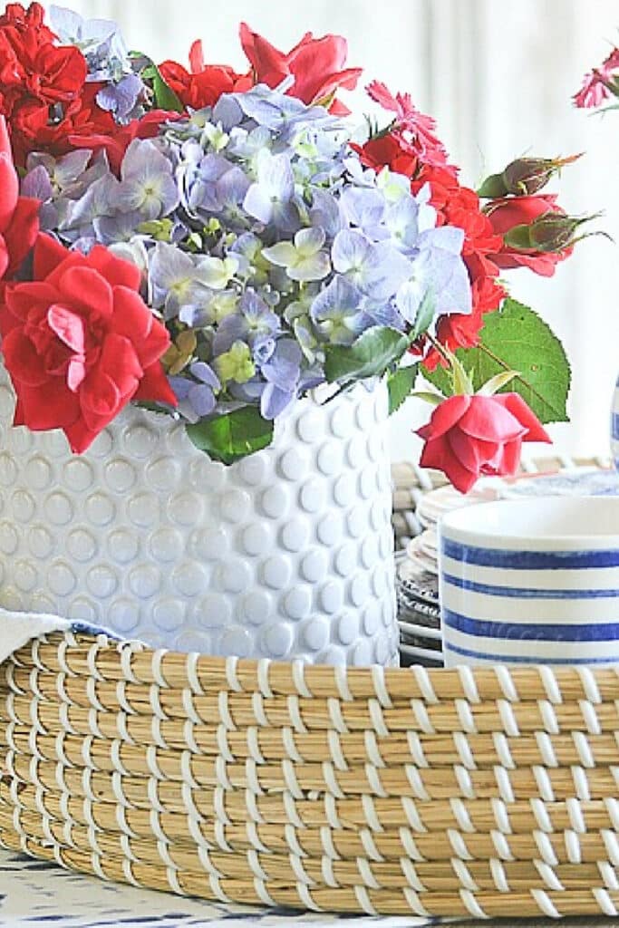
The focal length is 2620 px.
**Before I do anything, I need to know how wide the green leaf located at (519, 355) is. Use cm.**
4.6 centimeters

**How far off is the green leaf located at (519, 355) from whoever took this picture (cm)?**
105.3 centimeters

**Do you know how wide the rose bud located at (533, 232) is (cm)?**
2.8 centimeters

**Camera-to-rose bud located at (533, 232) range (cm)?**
99.4 centimeters

